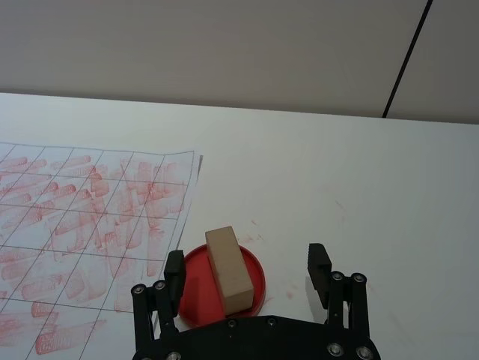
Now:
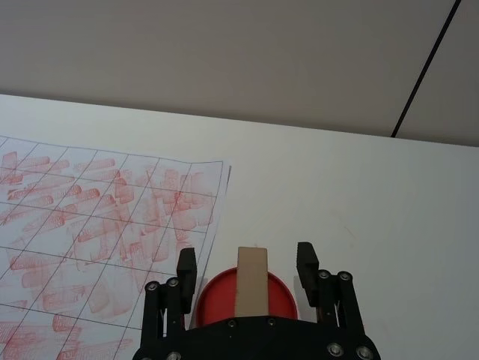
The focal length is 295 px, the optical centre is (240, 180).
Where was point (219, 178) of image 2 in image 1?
[191, 168]
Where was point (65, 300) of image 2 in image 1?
[43, 288]
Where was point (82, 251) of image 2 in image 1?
[59, 243]
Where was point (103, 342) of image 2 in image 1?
[79, 324]
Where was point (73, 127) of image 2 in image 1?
[50, 127]
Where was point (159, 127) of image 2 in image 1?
[133, 122]
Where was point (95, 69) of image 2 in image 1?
[68, 70]
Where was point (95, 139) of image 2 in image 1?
[71, 138]
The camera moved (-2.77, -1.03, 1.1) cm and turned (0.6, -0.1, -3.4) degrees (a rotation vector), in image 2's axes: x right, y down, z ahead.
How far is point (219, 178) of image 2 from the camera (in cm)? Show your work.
Match in image 1: (191, 168)
Lens distortion: small
Corrected for the turn = (191, 168) rotated by (-0.6, 0.1, 3.4) degrees = (192, 168)
Parallax in x = 192 - 219 = -27 px
Pixels from centre = 192 - 240 = -48 px
Depth = (focal length * move right - pixels from centre * move ahead) / parallax = (295 * (-2.77) - (-48) * 1.1) / (-27) = (-817.15 - (-52.8)) / (-27) = -764.35 / (-27) = 28.3 cm
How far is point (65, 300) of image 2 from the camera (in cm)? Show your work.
Match in image 1: (43, 288)
Lens distortion: small
Corrected for the turn = (43, 288) rotated by (-0.6, 0.1, 3.4) degrees = (37, 279)
Parallax in x = 37 - 65 = -28 px
Pixels from centre = 37 - 240 = -203 px
Depth = (focal length * move right - pixels from centre * move ahead) / parallax = (295 * (-2.77) - (-203) * 1.1) / (-28) = (-817.15 - (-223.3)) / (-28) = -593.85 / (-28) = 21.2 cm
